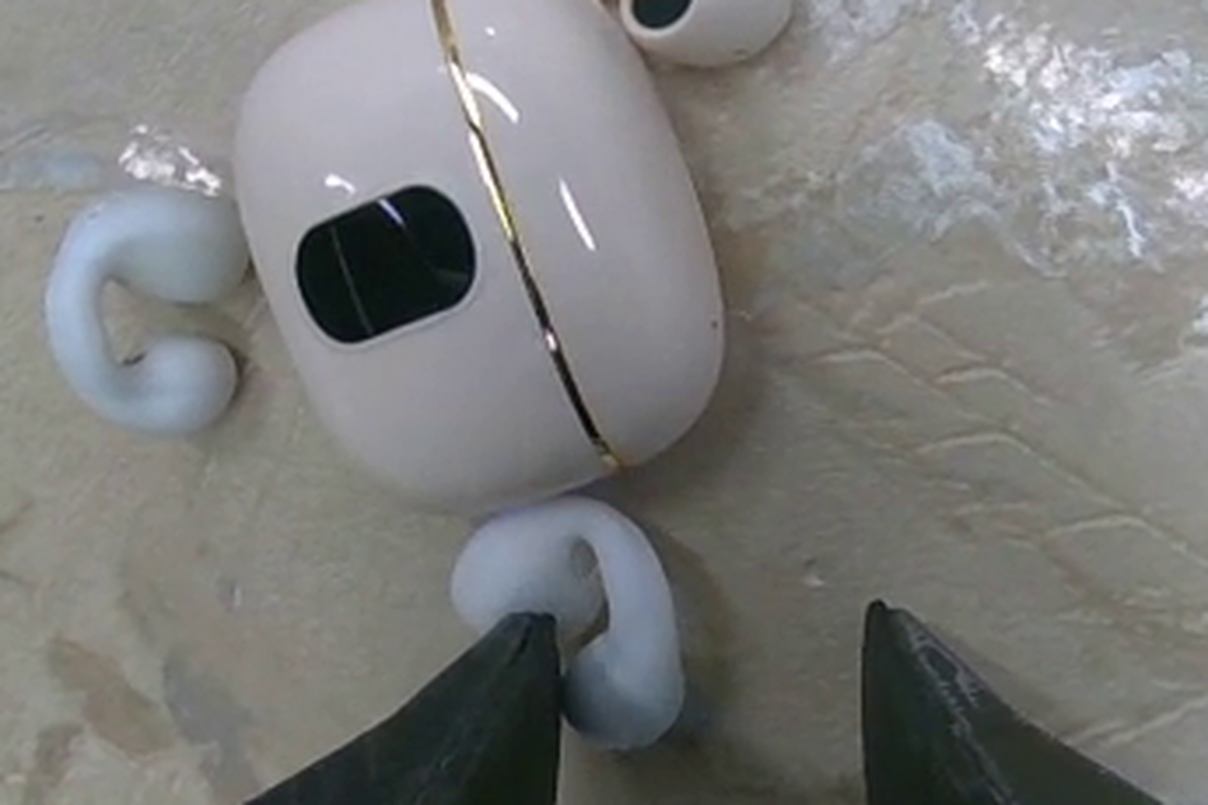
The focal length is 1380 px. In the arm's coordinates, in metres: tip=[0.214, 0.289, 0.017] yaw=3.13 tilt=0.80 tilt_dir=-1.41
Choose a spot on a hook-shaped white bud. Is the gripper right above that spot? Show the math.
Hook-shaped white bud: pixel (173, 243)
Spot straight below the gripper: (716, 625)
Offset right in the picture: about -0.055 m
Offset up in the picture: about 0.042 m
Picture right, in the arm's axes = (cos(yaw), sin(yaw)) = (cos(3.13), sin(3.13)) = (-1.000, 0.012)
Picture up, in the arm's axes = (-sin(yaw), cos(yaw)) = (-0.012, -1.000)
Move = offset right * picture right + offset up * picture up = -0.055 * (-1.000, 0.012) + 0.042 * (-0.012, -1.000) = (0.054, -0.043) m
Goal = tip + move = (0.214, 0.289) + (0.054, -0.043) = (0.268, 0.246) m
Length of the move = sqrt(0.054^2 + (-0.043)^2) = 0.069 m
Lined up (within 0.02 m)? 0.069 >= 0.02, so no
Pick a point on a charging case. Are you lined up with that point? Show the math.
Charging case: pixel (467, 204)
Spot straight below the gripper: (716, 625)
Offset right in the picture: about -0.019 m
Offset up in the picture: about 0.045 m
Picture right, in the arm's axes = (cos(yaw), sin(yaw)) = (cos(3.13), sin(3.13)) = (-1.000, 0.012)
Picture up, in the arm's axes = (-sin(yaw), cos(yaw)) = (-0.012, -1.000)
Move = offset right * picture right + offset up * picture up = -0.019 * (-1.000, 0.012) + 0.045 * (-0.012, -1.000) = (0.018, -0.045) m
Goal = tip + move = (0.214, 0.289) + (0.018, -0.045) = (0.232, 0.244) m
Length of the move = sqrt(0.018^2 + (-0.045)^2) = 0.048 m
Lined up (within 0.02 m)? 0.048 >= 0.02, so no
